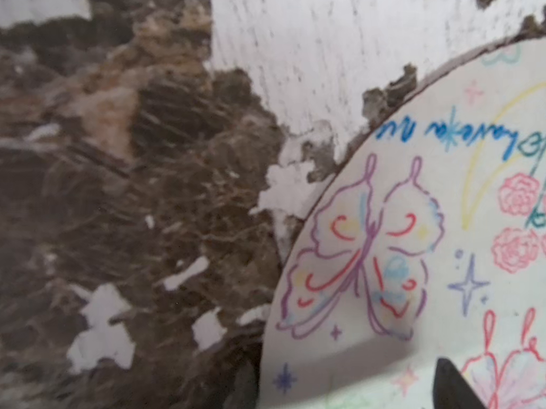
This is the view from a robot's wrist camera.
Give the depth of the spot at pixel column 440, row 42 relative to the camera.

Somewhere near 7.8 cm.

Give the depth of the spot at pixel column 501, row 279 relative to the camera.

Somewhere near 9.7 cm.

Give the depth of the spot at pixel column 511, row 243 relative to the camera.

Somewhere near 9.3 cm.

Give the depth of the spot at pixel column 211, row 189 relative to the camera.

Somewhere near 8.7 cm.

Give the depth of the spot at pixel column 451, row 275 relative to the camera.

Somewhere near 9.6 cm.

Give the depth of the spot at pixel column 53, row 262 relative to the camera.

Somewhere near 9.1 cm.

